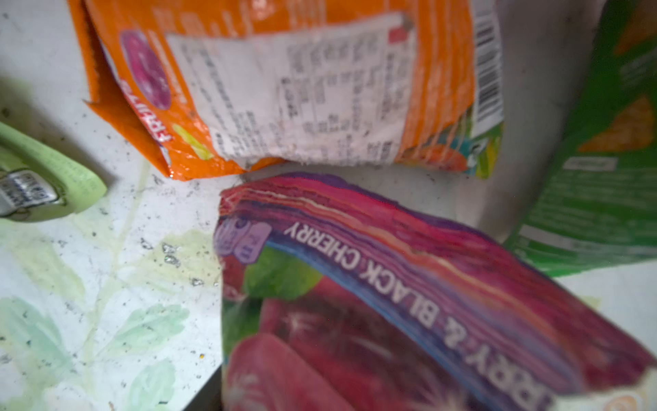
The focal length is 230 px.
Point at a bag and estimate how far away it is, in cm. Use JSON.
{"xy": [332, 82], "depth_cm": 5.0}
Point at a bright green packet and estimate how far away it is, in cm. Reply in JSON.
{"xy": [49, 187], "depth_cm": 9.7}
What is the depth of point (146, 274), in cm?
11.5
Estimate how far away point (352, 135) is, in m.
0.062
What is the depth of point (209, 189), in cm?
10.7
